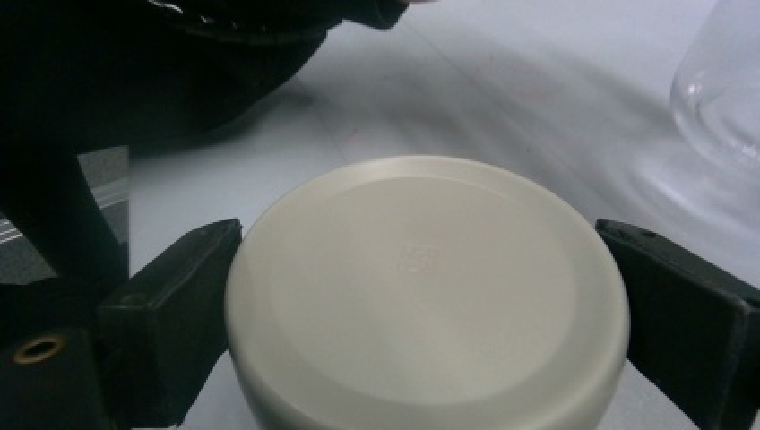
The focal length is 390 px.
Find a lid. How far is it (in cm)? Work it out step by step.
Position in the image: (429, 305)
Opposite edges: (228, 292), (624, 292)
Span in pixels = 624 − 228 = 396 px
Physical span ≈ 7.4 cm
Distance = focal length × physical span / span in pixels = 390 × 7.4 / 396 = 7.3 cm
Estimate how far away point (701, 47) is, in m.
0.232
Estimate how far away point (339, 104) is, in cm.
22.7
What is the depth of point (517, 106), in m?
0.212
